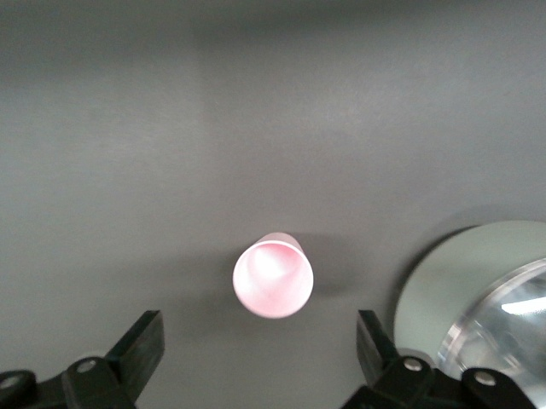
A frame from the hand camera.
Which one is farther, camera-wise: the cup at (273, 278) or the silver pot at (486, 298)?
the cup
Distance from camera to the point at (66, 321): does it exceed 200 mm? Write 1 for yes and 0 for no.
1
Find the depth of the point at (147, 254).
408 mm
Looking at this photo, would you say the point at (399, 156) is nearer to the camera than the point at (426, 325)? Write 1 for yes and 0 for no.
0
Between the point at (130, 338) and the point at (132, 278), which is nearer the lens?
the point at (130, 338)
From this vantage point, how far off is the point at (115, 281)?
415 mm
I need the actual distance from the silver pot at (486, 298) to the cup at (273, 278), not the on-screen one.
201 mm
